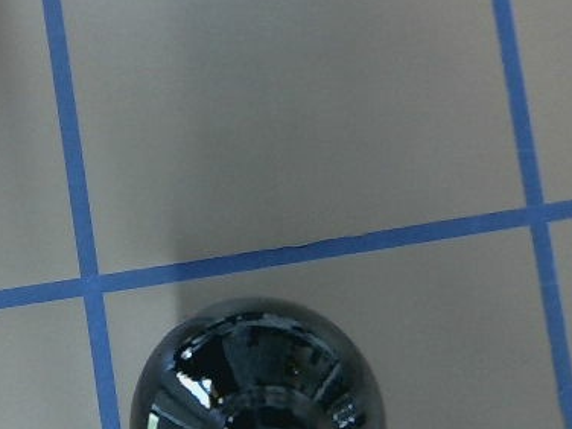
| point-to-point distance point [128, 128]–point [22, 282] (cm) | 10.0 |
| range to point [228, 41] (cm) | 38.1 |
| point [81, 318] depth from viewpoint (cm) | 36.3 |
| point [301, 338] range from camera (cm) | 18.6 |
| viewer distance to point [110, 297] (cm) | 36.6 |
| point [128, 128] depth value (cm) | 37.2 |
